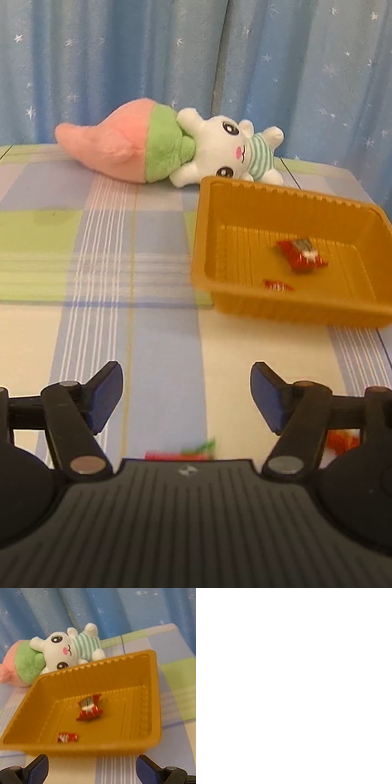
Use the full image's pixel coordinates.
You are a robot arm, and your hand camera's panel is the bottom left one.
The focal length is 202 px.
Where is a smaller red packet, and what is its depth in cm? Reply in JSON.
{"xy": [68, 737], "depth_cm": 35.4}
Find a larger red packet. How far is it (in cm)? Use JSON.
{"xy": [89, 710], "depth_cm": 36.3}
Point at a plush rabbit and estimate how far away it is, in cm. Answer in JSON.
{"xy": [63, 651], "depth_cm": 49.8}
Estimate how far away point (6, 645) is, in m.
0.761
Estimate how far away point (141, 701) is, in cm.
36.7
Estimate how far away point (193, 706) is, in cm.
31.2
